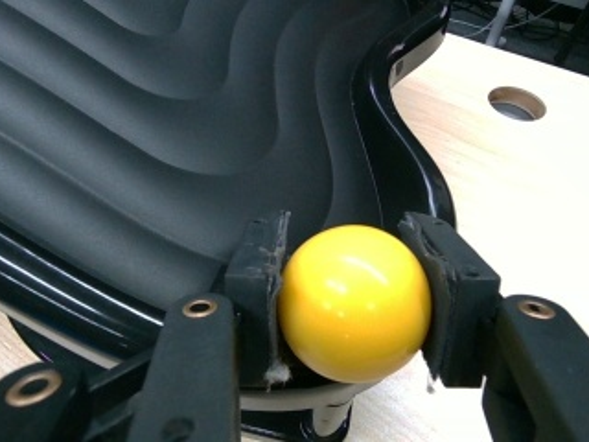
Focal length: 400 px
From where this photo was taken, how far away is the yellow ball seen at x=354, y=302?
about 7.7 cm
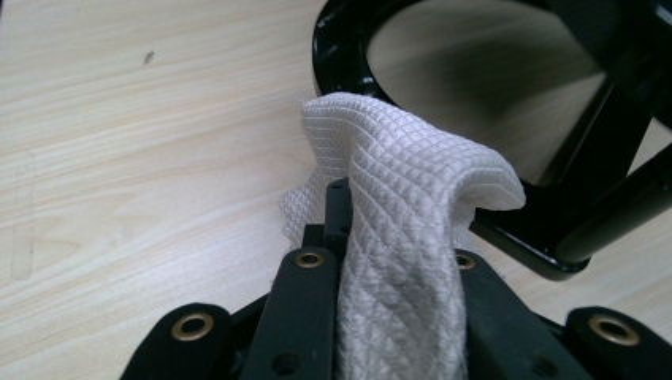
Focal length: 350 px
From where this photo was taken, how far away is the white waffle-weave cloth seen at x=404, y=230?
about 7.2 cm
